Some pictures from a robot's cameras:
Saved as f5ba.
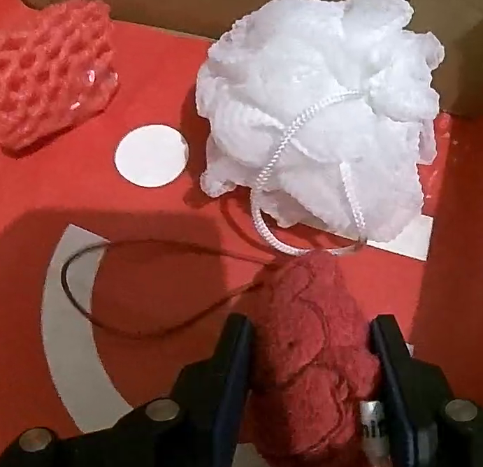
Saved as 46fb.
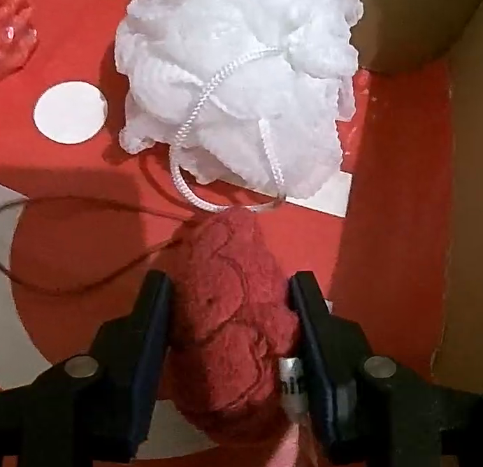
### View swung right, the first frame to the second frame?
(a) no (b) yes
b

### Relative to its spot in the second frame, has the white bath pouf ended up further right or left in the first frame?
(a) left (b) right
b

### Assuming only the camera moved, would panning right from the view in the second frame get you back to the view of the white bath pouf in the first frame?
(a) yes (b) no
b

